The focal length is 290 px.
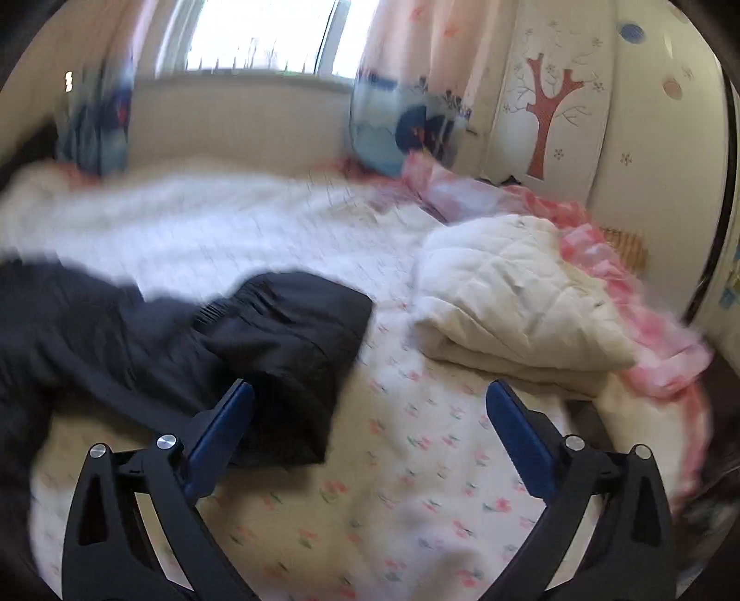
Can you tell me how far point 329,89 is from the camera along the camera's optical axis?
2.931 ft

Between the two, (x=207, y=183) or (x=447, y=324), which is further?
(x=207, y=183)

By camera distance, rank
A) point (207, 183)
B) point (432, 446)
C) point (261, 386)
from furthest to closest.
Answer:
point (207, 183)
point (432, 446)
point (261, 386)

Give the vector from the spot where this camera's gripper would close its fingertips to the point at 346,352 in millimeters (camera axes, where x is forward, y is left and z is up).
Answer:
(51, 15, 4)

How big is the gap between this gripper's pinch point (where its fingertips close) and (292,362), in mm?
44

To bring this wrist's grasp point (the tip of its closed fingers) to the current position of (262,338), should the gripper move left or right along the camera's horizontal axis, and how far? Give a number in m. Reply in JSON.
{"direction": "left", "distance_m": 0.063}

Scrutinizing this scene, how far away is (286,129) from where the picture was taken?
3.060ft

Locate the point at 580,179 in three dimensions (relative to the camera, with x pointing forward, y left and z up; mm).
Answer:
(843, -868, 493)

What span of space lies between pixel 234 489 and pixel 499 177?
1.485 meters

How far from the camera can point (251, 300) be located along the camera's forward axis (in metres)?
0.200

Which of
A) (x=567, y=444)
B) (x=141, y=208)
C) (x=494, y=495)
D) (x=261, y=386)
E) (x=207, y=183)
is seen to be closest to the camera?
(x=567, y=444)

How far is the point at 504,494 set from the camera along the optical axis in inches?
6.55

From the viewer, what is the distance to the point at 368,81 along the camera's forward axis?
0.827 m

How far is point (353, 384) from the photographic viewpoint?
0.831 feet

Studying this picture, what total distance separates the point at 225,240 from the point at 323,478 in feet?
1.477

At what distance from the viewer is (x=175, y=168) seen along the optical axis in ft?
2.371

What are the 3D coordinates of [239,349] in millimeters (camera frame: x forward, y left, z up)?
(152, 74, -29)

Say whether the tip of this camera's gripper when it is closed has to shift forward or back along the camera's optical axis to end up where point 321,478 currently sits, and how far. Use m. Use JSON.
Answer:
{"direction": "forward", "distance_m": 0.041}

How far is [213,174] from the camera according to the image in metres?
0.733

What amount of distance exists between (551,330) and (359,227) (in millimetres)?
509

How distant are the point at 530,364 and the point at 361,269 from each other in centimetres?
31.6

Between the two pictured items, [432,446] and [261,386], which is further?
[432,446]

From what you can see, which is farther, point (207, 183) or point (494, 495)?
point (207, 183)

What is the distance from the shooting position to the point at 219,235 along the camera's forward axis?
487mm

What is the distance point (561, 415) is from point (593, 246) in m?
0.390

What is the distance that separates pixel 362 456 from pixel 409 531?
0.070 m

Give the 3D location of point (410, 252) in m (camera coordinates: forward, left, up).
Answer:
(0.575, -0.086, 0.098)
